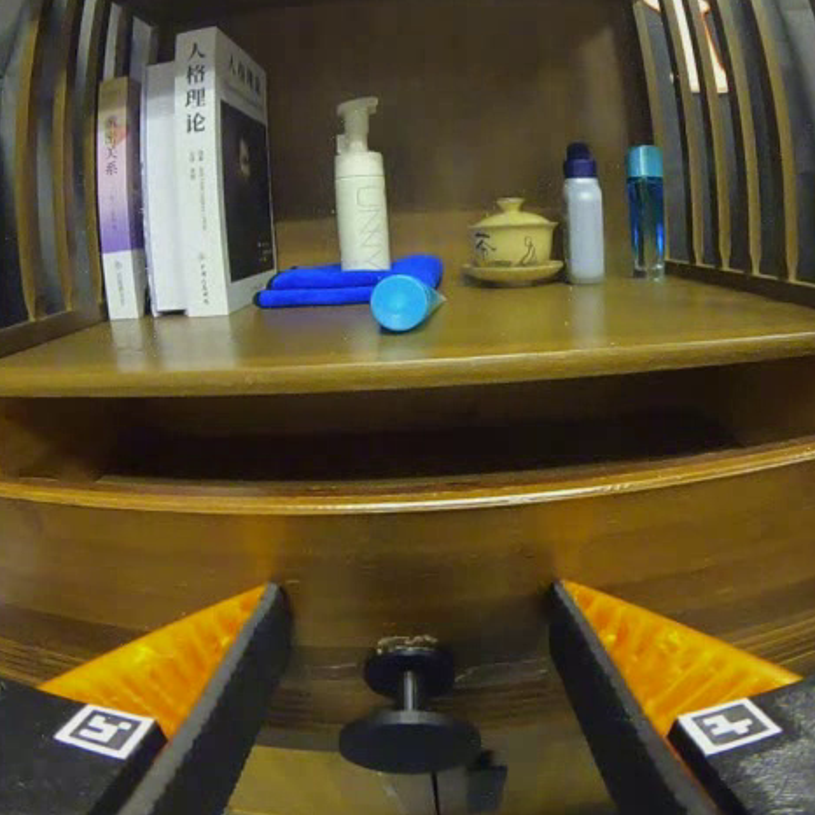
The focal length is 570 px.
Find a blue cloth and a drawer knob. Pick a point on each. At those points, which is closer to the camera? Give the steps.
Blue cloth: pixel (306, 287), depth ≈ 44.8 cm
Drawer knob: pixel (401, 742), depth ≈ 10.4 cm
Depths: 10.4 < 44.8
Answer: drawer knob
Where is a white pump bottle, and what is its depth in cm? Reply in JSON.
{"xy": [362, 195], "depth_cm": 46.8}
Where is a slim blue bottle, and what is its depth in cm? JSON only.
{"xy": [649, 229], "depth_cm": 49.6}
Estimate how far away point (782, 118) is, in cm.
30.3
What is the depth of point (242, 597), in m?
0.133
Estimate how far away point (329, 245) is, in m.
0.585
